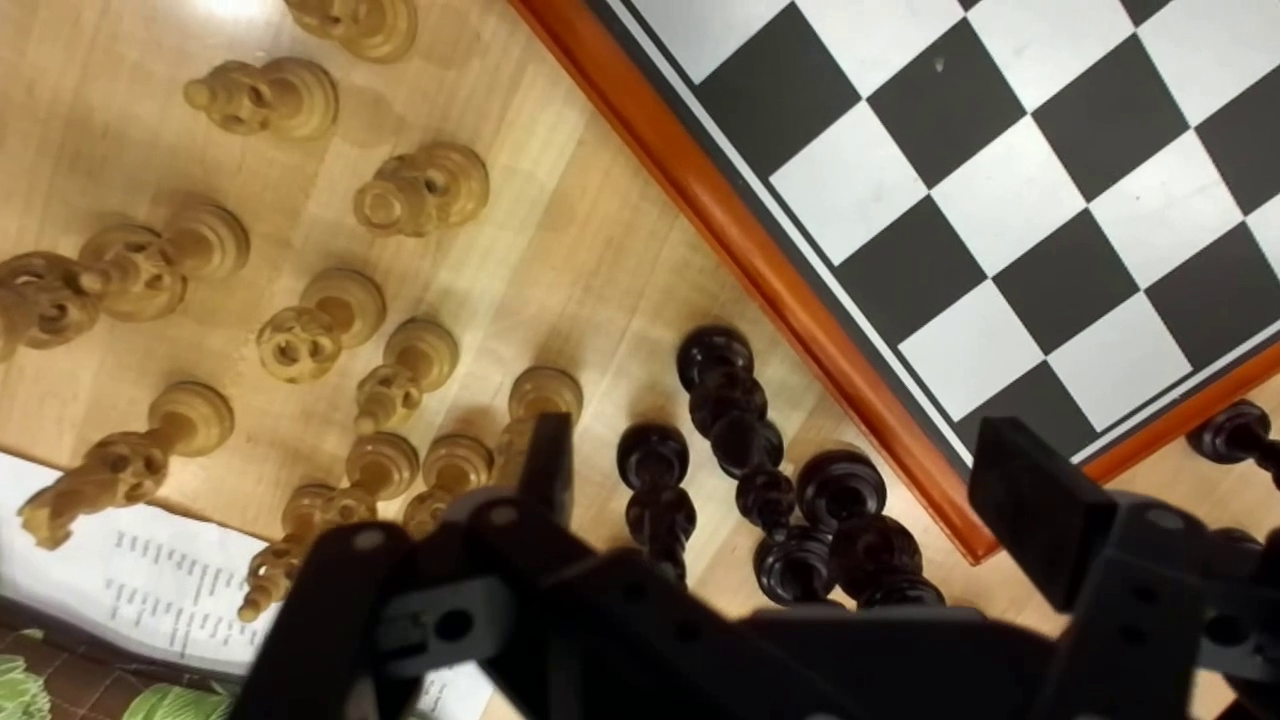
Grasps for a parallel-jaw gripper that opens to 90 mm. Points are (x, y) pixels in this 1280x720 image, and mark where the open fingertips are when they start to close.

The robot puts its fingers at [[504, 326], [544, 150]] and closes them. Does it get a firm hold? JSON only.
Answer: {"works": false, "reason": "misses"}

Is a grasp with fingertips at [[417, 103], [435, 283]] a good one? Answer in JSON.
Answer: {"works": true}

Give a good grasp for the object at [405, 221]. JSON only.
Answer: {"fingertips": [[385, 118], [453, 261]]}

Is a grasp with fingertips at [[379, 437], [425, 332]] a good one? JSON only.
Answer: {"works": true}

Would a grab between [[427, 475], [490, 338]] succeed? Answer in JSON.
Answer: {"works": false, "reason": "misses"}

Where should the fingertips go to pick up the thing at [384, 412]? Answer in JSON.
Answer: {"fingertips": [[374, 454], [428, 311]]}

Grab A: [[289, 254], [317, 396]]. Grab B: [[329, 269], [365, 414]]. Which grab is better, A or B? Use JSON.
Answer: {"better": "A", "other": "blocked"}

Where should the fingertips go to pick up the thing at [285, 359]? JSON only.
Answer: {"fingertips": [[311, 397], [342, 250]]}

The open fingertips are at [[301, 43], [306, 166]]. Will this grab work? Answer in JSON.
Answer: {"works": false, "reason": "slips"}

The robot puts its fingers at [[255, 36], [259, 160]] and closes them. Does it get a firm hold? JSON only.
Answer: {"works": true}

